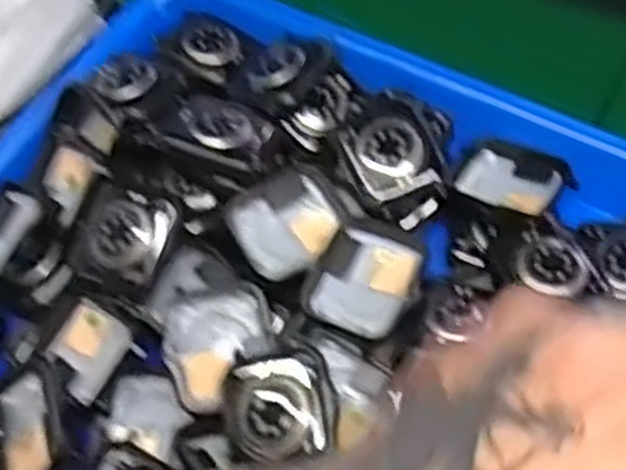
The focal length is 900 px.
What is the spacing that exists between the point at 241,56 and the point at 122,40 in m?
0.056

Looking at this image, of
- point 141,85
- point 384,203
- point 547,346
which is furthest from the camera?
point 141,85

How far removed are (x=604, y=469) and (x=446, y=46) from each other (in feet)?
3.252

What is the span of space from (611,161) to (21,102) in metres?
0.247

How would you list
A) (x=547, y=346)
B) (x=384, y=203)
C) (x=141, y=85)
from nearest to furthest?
(x=547, y=346) < (x=384, y=203) < (x=141, y=85)

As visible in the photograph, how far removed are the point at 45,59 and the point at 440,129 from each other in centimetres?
17.3

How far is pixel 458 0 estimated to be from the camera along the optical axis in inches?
42.61

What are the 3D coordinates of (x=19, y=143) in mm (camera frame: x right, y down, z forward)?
(-124, -39, 386)

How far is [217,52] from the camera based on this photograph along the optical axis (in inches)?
15.47

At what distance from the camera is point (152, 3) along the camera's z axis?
0.408 m

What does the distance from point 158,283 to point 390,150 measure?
10.0cm

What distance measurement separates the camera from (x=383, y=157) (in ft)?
1.106

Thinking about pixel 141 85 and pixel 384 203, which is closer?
pixel 384 203

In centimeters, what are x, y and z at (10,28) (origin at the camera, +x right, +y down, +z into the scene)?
(-12.8, -8.8, 38.4)

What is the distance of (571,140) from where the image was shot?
13.96 inches

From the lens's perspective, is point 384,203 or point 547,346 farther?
point 384,203

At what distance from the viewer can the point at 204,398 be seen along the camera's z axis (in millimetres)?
320

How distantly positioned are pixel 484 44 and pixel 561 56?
0.311 ft

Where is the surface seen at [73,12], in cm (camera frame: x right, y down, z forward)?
(-10.4, -9.7, 39.2)

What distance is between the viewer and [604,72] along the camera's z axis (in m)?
1.072

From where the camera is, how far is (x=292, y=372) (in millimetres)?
306

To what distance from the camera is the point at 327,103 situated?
369 millimetres
